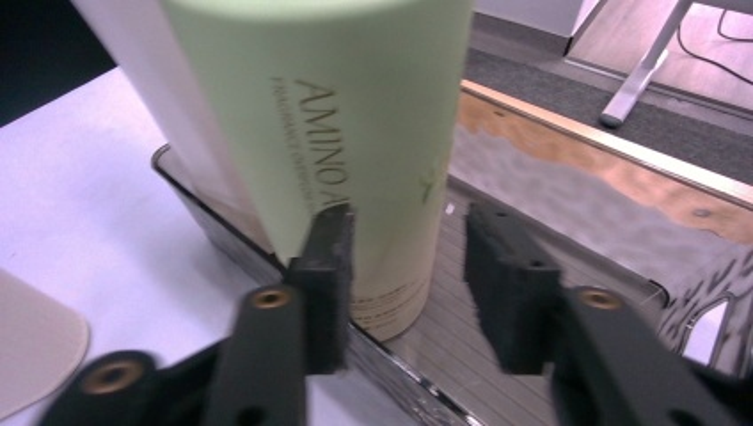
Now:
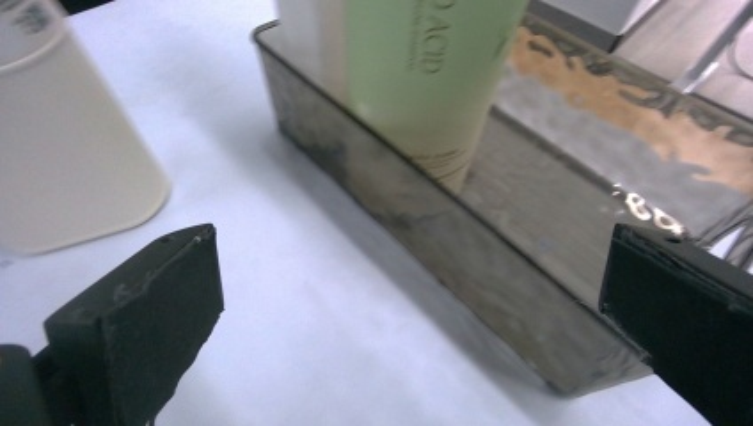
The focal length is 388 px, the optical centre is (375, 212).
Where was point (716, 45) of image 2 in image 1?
[663, 34]
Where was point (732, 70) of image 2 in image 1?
[684, 53]
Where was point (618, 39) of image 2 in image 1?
[571, 41]
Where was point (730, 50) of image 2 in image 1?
[679, 35]
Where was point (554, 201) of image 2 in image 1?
hidden
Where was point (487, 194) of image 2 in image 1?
[445, 281]
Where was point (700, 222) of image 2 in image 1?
[681, 281]
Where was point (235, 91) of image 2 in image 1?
[162, 199]
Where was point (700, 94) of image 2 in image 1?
[657, 82]
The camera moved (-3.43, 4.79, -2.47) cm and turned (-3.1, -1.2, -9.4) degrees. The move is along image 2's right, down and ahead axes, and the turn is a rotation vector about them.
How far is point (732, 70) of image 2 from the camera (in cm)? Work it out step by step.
In image 1: (684, 53)
Lens distortion: small
With the camera's turn undone = (684, 53) rotated by (3.1, 1.2, 9.4) degrees = (729, 81)
Disparity in y = 81 - 70 = 11 px
Pixels from centre = 81 - 212 = -131 px
Depth = (focal length * move down - pixels from centre * move ahead) / disparity = (388 * 4.79 - (-131) * (-2.47)) / 11 = (1858.52 - 323.57) / 11 = 1534.95 / 11 = 139.5 cm
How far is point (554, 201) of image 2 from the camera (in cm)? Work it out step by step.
In image 1: hidden, so can't triangulate
Estimated depth: about 26.0 cm
